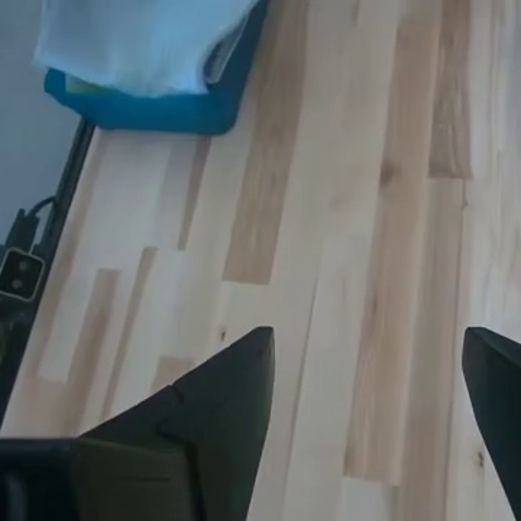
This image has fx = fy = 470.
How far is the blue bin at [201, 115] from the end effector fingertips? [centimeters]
39.7 cm

